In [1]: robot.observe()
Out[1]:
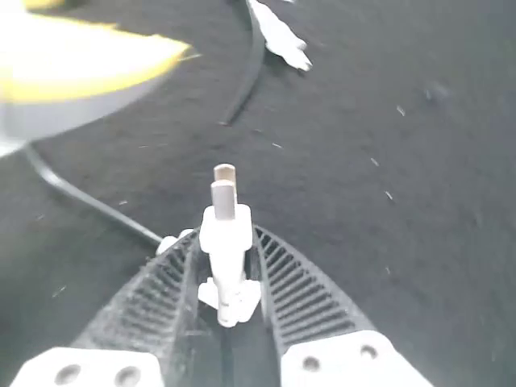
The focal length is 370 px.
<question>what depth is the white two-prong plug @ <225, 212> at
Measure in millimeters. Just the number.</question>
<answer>115</answer>
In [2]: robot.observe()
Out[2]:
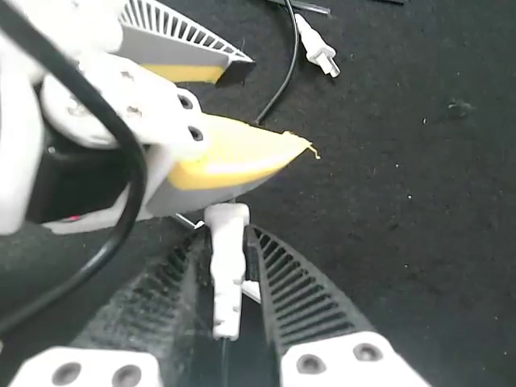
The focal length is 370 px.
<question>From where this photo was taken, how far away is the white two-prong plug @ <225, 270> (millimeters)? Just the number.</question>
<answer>113</answer>
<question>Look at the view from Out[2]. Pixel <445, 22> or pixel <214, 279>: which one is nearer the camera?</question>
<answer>pixel <214, 279></answer>
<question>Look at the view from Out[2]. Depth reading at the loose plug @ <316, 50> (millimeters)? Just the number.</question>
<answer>250</answer>
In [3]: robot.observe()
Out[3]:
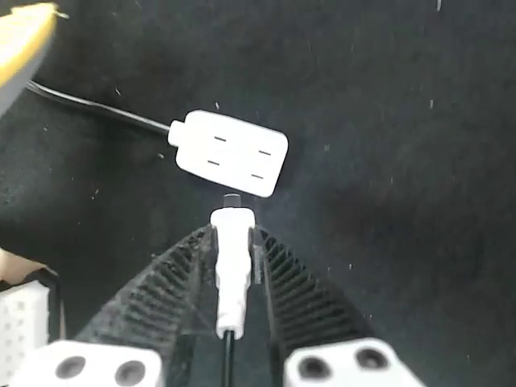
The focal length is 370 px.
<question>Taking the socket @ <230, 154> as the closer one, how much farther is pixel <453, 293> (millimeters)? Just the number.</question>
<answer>28</answer>
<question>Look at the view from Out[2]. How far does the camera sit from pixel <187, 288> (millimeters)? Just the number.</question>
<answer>96</answer>
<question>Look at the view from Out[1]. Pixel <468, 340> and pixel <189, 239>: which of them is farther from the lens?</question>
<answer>pixel <468, 340></answer>
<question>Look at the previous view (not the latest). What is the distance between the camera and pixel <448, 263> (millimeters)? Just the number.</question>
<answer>222</answer>
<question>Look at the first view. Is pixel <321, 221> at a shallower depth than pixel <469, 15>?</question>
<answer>yes</answer>
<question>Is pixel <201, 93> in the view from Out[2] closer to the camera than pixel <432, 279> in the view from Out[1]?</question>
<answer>no</answer>
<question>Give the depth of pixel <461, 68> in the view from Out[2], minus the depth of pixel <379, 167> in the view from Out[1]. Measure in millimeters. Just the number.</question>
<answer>54</answer>
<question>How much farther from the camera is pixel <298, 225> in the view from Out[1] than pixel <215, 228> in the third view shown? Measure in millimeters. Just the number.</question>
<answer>81</answer>
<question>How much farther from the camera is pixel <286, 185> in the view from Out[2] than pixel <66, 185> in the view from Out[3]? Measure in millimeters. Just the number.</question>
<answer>33</answer>
